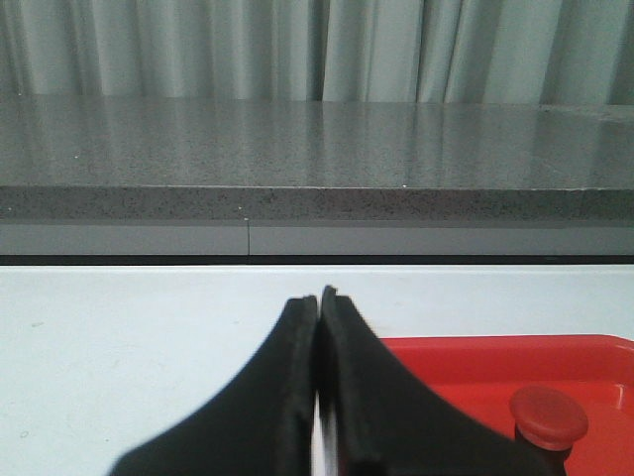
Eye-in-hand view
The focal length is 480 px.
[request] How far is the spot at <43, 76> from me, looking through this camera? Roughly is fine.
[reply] 42 inches
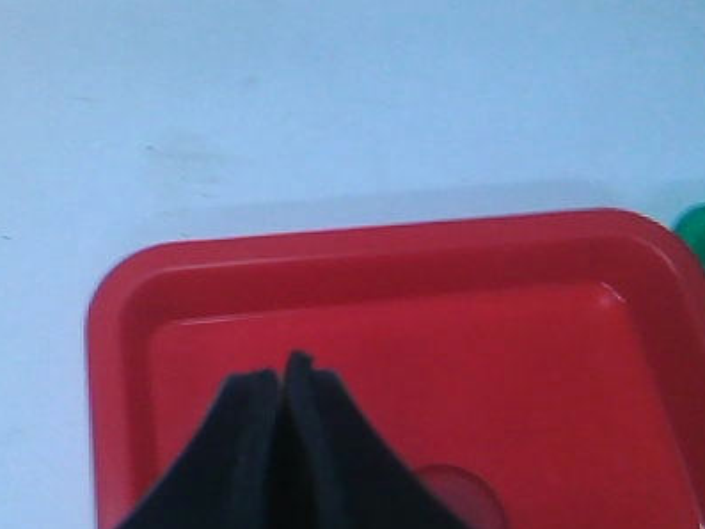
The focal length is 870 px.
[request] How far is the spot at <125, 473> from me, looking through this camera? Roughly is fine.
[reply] 12 inches
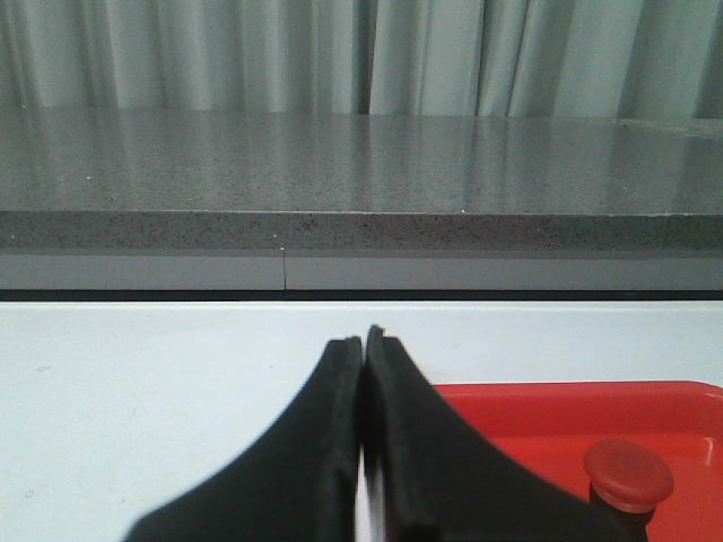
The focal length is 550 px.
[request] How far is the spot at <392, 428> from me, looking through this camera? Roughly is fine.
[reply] 3 inches
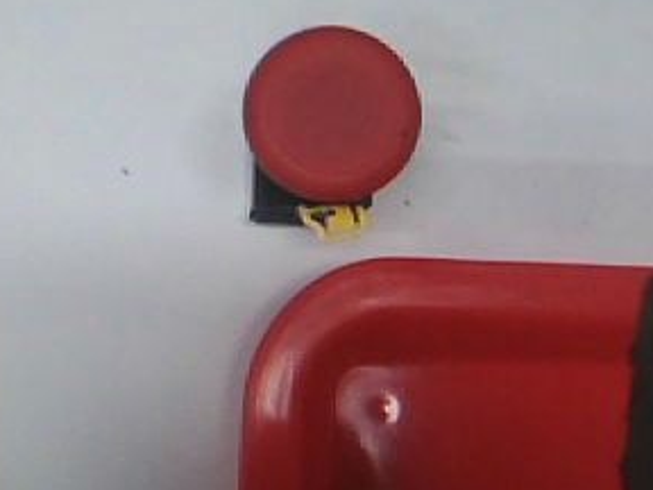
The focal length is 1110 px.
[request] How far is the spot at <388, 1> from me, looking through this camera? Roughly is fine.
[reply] 13 inches
